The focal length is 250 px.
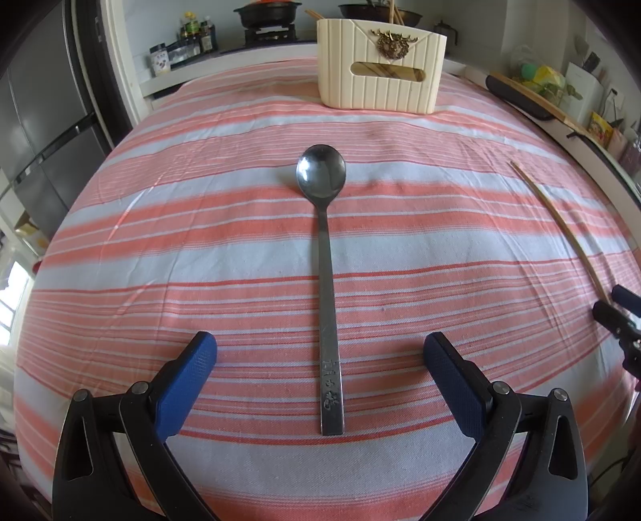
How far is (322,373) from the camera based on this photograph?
100mm

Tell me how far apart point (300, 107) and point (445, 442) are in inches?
13.57

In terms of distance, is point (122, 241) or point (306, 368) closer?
point (306, 368)

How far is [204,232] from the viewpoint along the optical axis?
151 mm

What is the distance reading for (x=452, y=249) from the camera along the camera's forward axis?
139mm

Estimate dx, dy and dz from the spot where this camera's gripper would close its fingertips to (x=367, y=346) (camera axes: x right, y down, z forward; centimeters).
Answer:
(2.3, 0.3, -2.2)

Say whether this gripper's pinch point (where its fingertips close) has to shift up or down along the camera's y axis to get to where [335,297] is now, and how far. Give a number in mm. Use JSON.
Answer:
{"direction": "up", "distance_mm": 19}

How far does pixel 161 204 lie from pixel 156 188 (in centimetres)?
3.1

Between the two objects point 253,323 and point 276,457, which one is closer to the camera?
point 276,457

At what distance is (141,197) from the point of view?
0.179 m

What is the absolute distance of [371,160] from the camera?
0.633 ft

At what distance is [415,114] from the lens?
10.52 inches

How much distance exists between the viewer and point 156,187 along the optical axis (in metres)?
0.185

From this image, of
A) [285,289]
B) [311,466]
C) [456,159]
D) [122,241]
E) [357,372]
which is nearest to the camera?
[311,466]

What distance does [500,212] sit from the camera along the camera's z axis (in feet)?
0.526

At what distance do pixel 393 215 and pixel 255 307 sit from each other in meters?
0.104

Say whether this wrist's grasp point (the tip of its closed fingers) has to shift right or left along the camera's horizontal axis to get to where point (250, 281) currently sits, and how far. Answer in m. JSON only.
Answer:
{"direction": "left", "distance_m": 0.036}

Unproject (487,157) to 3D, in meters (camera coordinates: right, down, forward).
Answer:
(0.192, -0.122, 0.212)

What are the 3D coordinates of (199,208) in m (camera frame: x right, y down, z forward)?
(-0.088, -0.042, 0.165)

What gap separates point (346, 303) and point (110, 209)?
23.7 centimetres

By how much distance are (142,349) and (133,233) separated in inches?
3.93

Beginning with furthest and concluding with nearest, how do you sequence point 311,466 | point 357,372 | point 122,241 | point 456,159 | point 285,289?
point 456,159
point 122,241
point 285,289
point 357,372
point 311,466

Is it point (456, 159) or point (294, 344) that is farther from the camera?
point (456, 159)

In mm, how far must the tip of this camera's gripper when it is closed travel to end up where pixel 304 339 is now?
20

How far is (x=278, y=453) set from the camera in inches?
3.13

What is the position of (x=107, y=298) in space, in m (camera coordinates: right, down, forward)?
(-0.143, 0.023, 0.122)

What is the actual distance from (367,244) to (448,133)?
0.216m
